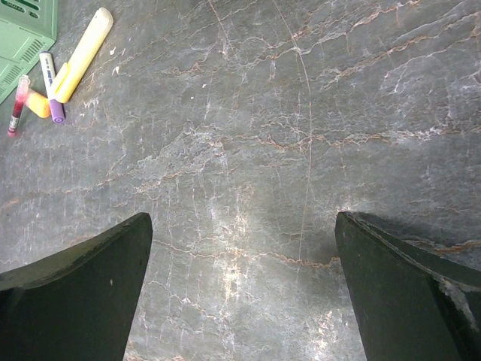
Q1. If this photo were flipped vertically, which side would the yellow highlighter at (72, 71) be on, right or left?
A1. Left.

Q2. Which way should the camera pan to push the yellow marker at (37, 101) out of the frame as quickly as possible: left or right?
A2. Right.

